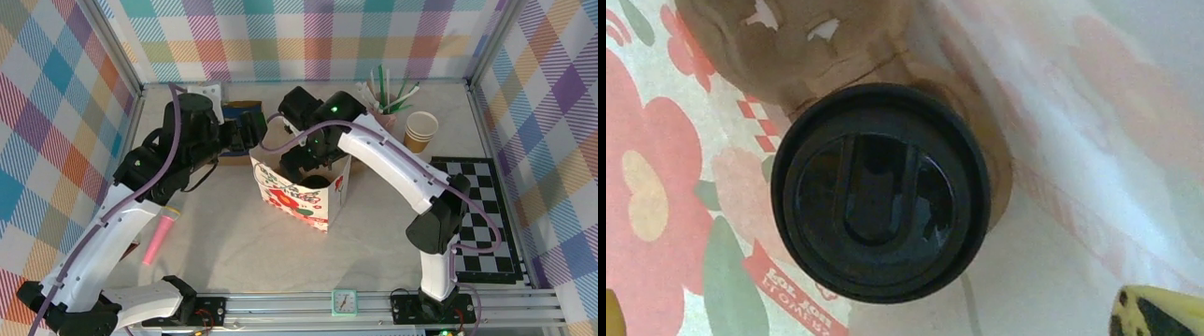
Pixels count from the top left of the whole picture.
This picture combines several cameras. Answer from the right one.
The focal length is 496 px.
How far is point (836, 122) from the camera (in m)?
0.19
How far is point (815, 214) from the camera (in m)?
0.19
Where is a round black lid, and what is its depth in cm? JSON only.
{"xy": [881, 190], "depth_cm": 18.5}
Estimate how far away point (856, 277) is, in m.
0.19
